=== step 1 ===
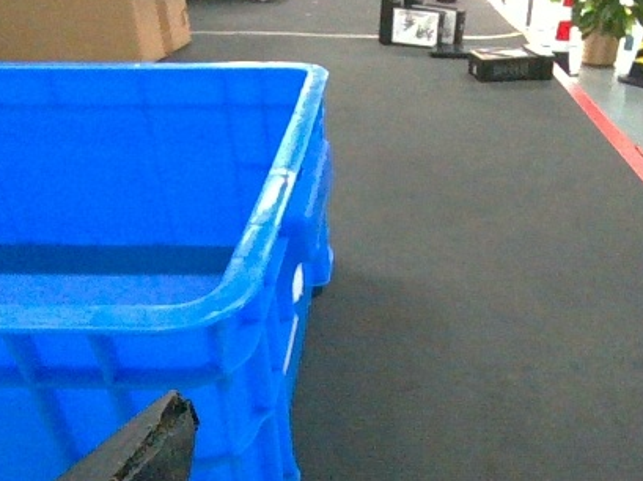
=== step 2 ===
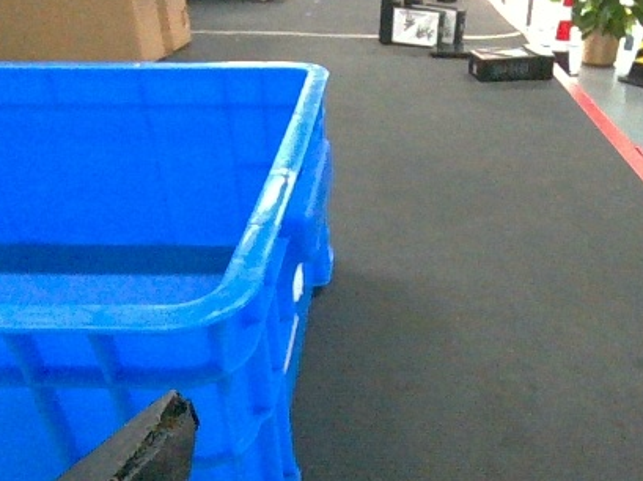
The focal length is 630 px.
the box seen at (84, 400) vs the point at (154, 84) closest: box seen at (84, 400)
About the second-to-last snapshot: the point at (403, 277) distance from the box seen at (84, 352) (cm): 35.1
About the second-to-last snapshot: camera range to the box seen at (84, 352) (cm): 22.9
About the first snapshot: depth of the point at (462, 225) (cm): 63.1
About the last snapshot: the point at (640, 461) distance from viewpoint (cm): 35.1
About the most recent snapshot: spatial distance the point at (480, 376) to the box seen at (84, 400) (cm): 27.4
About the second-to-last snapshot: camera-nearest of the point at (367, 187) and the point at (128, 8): point at (367, 187)
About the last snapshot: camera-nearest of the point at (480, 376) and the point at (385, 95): point at (480, 376)
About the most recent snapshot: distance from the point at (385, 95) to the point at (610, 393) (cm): 73.1
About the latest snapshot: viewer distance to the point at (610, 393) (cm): 40.2
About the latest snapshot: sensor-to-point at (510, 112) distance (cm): 95.2
